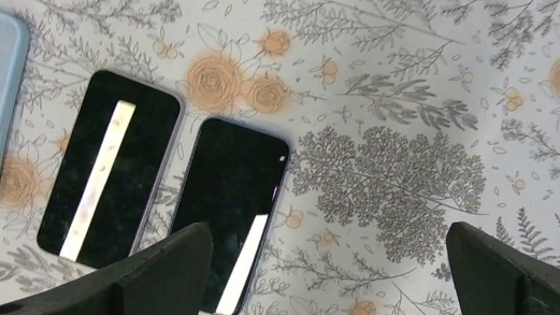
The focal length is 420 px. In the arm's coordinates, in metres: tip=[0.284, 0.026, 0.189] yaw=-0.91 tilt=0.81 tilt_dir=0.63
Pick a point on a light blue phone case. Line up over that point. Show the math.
Light blue phone case: at (5, 32)
Going straight down, the gripper lands at: (321, 191)
Offset right in the image: about -0.231 m
Offset up in the image: about 0.120 m
Image right, in the arm's axes = (cos(yaw), sin(yaw)) = (cos(-0.91), sin(-0.91)) = (0.614, -0.790)
Image up, in the arm's axes = (-sin(yaw), cos(yaw)) = (0.790, 0.614)
Move = offset right * image right + offset up * image up = -0.231 * (0.614, -0.790) + 0.120 * (0.790, 0.614) = (-0.047, 0.256) m
Target = tip + move = (0.284, 0.026) + (-0.047, 0.256) = (0.237, 0.282) m
Distance to move = sqrt((-0.047)^2 + 0.256^2) = 0.260 m
Lined up to begin with (within 0.02 m)? 0.260 >= 0.02, so no
